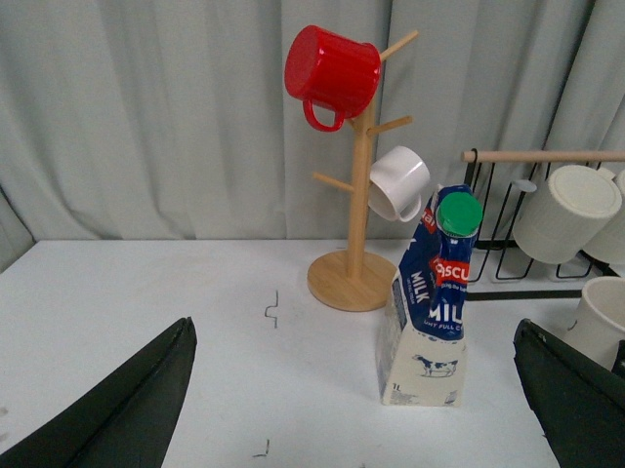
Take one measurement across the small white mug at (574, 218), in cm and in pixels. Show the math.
Physical size ≈ 7.5 cm
Opposite edges: (541, 187), (593, 236)
Size in pixels = √((593 - 541)² + (236 - 187)²) = 71 px
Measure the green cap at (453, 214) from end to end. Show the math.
Physical size ≈ 2.9 cm
Opposite edges: (437, 214), (481, 214)
Size in pixels = 481 - 437 = 44 px
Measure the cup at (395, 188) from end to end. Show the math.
Physical size ≈ 9.1 cm
Opposite edges: (385, 219), (409, 149)
Size in pixels = √((409 - 385)² + (219 - 149)²) = 74 px
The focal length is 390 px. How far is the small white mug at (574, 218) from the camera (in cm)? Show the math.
Distance from the camera = focal length · physical size / size in pixels = 390 · 7.5 / 71 = 41.2 cm
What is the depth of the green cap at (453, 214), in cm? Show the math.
Distance from the camera = focal length · physical size / size in pixels = 390 · 2.9 / 44 = 25.7 cm
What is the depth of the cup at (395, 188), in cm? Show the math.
Distance from the camera = focal length · physical size / size in pixels = 390 · 9.1 / 74 = 48.0 cm
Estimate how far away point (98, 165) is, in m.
0.53
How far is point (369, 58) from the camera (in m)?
0.35
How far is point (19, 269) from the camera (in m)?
0.56
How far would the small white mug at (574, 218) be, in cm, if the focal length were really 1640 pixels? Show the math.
Distance from the camera = focal length · physical size / size in pixels = 1640 · 7.5 / 71 = 173.2 cm
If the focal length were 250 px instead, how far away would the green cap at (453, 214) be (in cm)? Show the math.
Distance from the camera = focal length · physical size / size in pixels = 250 · 2.9 / 44 = 16.5 cm
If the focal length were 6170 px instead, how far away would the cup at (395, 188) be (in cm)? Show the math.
Distance from the camera = focal length · physical size / size in pixels = 6170 · 9.1 / 74 = 758.7 cm
